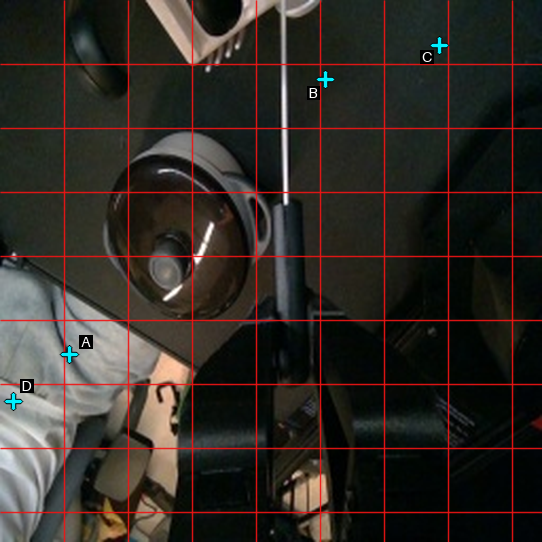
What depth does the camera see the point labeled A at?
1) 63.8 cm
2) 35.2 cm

1)

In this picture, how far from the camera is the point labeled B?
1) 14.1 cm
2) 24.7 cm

2)

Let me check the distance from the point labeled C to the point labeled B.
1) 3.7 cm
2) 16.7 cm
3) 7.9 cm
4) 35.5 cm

3)

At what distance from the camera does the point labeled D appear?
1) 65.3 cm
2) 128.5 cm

1)

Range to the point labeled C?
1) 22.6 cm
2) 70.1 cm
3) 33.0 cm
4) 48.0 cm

1)

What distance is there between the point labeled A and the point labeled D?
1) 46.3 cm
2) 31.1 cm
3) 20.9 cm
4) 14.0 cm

4)

